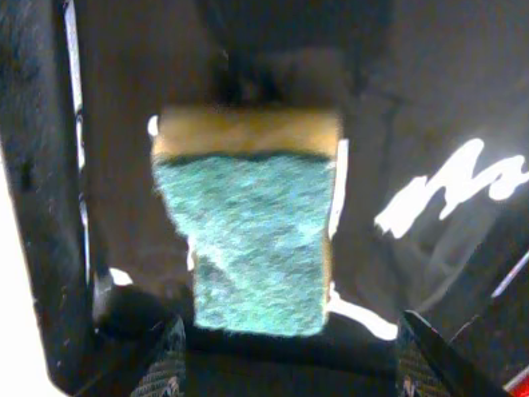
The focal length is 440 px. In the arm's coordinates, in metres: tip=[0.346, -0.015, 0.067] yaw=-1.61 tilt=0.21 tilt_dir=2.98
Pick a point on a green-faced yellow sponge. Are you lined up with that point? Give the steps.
Green-faced yellow sponge: pixel (259, 243)
Spot straight below the gripper: (296, 192)
Error right in the image: about -0.012 m
Error up in the image: about -0.021 m
Image right, in the arm's axes = (cos(yaw), sin(yaw)) = (cos(-1.61), sin(-1.61)) = (-0.039, -0.999)
Image up, in the arm's axes = (-sin(yaw), cos(yaw)) = (0.999, -0.039)
Move = error right * image right + error up * image up = -0.012 * (-0.039, -0.999) + (-0.021) * (0.999, -0.039) = (-0.021, 0.013) m
Goal = tip + move = (0.346, -0.015) + (-0.021, 0.013) = (0.325, -0.002) m
Distance to move = sqrt((-0.021)^2 + 0.013^2) = 0.025 m
Lined up (within 0.02 m)? 0.025 >= 0.02, so no
